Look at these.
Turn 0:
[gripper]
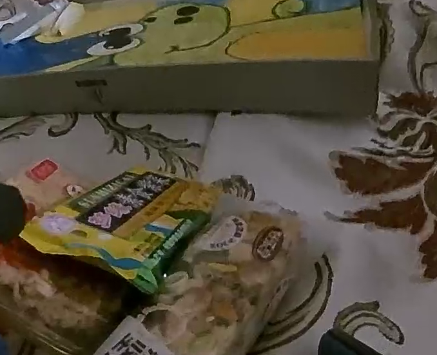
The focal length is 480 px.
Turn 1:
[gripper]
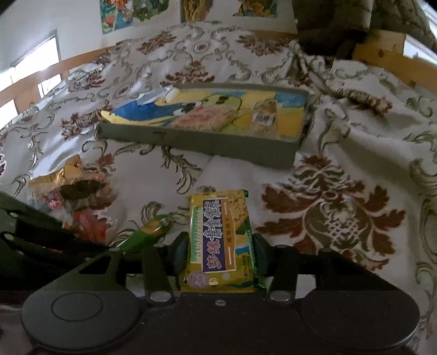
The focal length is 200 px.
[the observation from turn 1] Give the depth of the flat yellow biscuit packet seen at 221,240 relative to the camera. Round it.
14 cm
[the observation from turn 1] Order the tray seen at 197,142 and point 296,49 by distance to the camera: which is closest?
the tray seen at 197,142
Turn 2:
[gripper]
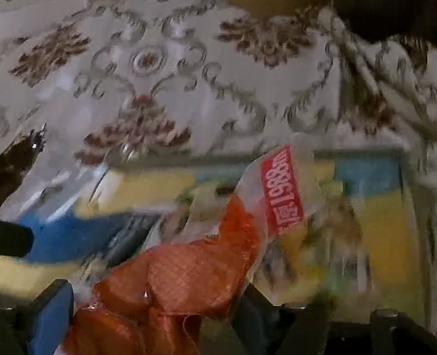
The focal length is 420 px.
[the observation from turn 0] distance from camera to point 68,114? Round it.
34 cm
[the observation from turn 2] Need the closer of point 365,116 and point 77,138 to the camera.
point 365,116
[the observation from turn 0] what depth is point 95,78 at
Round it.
31 cm
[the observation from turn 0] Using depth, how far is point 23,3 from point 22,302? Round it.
54 cm
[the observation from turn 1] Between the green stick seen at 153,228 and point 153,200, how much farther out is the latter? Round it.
5 cm
